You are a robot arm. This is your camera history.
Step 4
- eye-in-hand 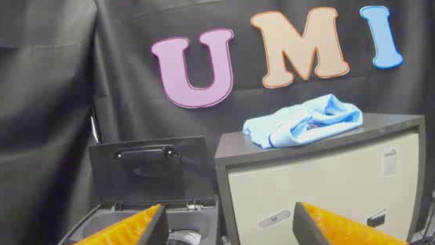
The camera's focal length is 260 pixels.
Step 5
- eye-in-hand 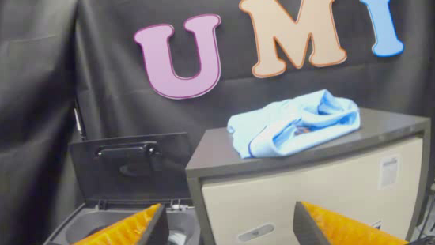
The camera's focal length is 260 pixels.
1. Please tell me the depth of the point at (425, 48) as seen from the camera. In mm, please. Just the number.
719
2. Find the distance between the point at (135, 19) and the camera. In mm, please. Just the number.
807
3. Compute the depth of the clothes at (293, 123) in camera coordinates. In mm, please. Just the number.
344
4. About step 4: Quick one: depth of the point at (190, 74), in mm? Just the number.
904
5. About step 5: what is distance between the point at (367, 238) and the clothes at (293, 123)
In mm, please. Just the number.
260
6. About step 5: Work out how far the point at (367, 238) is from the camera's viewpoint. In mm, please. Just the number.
94
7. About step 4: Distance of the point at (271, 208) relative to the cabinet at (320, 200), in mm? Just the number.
83
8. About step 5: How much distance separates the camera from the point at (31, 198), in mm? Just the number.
585
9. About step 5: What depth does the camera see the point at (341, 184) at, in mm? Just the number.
330
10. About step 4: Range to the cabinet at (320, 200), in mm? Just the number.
378
